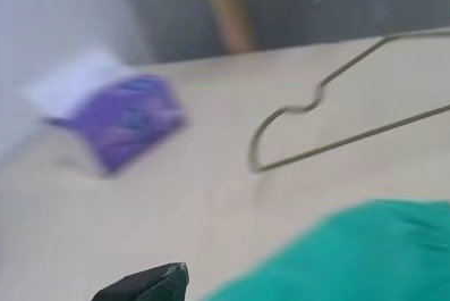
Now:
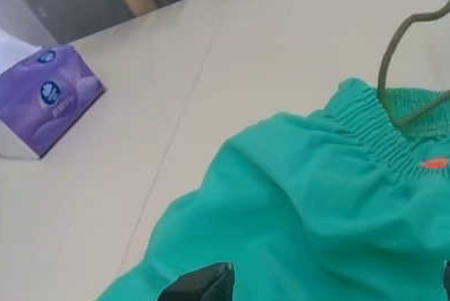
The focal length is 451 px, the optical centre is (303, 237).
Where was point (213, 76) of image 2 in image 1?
[291, 140]
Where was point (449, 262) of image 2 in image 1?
on the gripper
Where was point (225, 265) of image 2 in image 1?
on the gripper
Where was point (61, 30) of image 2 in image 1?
[160, 48]
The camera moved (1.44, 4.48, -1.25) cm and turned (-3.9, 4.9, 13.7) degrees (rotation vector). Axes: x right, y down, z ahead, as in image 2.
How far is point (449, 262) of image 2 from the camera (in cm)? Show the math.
Same point in image 1: it moves with the camera, so can't triangulate
Depth by eye ≈ 10.4 cm
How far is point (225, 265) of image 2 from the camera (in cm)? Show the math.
Same point in image 1: it moves with the camera, so can't triangulate
Depth by eye ≈ 10.1 cm
